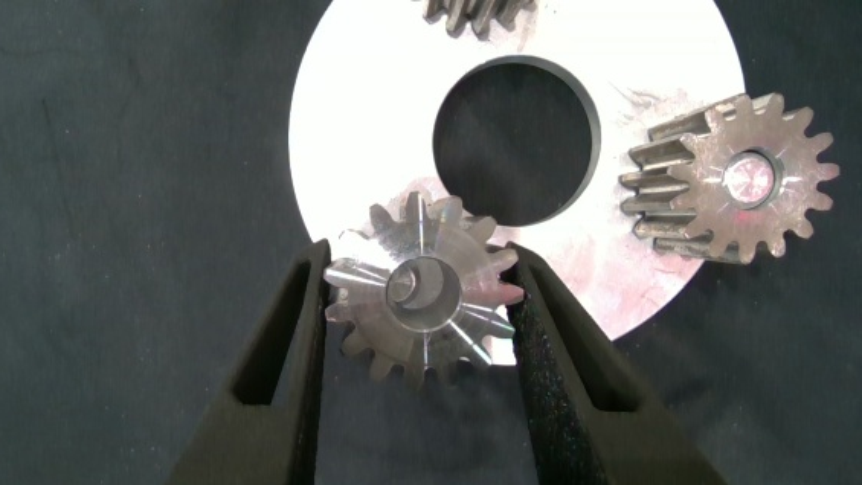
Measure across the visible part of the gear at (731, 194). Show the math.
Actual size ~ 4.0 cm
Edge pixels: (713, 105), (745, 262)
Size in the image = sqrt((745 - 713)**2 + (262 - 105)**2) = 160 px
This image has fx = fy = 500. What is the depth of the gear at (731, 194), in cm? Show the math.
Depth = focal length * actual size / size in the image = 500 * 4.0 / 160 = 12.5 cm
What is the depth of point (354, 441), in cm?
16.8
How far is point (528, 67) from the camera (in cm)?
15.3
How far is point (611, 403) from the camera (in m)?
0.084
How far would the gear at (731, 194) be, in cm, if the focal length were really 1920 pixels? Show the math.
Depth = focal length * actual size / size in the image = 1920 * 4.0 / 160 = 48.0 cm
